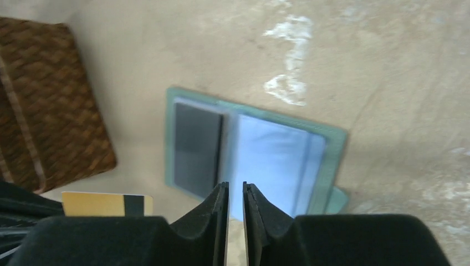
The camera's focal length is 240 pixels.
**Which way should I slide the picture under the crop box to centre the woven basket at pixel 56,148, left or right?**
Right

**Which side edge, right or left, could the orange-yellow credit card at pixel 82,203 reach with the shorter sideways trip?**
Left

